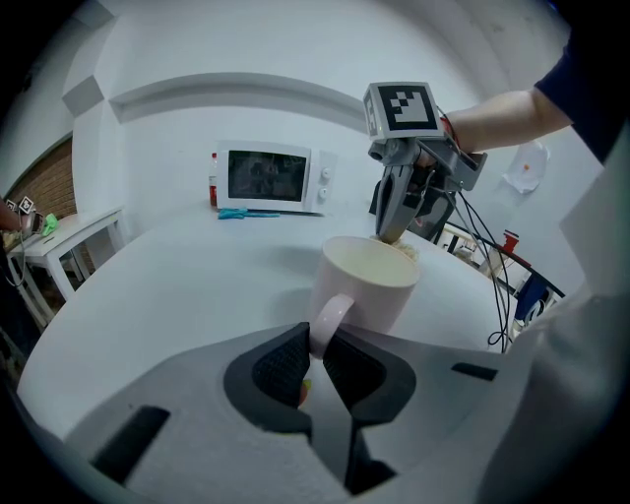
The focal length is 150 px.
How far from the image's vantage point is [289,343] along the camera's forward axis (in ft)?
0.249

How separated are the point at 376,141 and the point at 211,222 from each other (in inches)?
18.00

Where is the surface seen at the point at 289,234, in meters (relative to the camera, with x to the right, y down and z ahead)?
(-0.066, -0.043, 0.391)

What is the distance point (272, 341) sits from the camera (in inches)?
2.90

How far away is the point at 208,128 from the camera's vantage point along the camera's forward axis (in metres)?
0.620

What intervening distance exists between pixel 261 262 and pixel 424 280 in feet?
1.104

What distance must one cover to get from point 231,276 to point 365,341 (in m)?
0.205

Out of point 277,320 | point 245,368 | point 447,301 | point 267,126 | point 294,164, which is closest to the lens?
point 245,368

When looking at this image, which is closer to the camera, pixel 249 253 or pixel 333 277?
pixel 333 277

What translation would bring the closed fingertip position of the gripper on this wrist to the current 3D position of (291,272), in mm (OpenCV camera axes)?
(-46, -18, 134)

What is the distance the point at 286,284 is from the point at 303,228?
0.261 meters

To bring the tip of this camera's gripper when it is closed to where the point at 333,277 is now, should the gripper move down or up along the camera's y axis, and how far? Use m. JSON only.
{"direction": "up", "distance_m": 0.033}

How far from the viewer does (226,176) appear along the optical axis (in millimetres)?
434

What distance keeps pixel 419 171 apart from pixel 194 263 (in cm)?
35.2

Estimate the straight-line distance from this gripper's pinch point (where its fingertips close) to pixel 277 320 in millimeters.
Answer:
72

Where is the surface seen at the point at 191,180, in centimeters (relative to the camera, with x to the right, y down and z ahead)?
(-76.8, -44.1, 71.8)

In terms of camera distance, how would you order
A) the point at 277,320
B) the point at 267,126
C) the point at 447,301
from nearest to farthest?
the point at 277,320 < the point at 447,301 < the point at 267,126

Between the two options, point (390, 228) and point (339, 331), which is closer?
point (339, 331)

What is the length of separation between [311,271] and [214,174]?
60.0 cm

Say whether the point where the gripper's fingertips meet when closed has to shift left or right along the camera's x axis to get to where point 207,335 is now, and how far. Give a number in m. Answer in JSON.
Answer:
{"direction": "left", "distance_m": 0.117}

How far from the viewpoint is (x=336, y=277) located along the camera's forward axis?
11.3 cm

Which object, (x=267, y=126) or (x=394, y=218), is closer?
(x=394, y=218)

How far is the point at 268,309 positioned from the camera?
0.168 metres

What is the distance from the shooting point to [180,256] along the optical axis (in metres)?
0.222

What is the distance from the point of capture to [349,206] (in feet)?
3.453

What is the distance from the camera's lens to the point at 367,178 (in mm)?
1063

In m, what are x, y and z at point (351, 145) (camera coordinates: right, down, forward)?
(0.268, -0.758, 0.913)
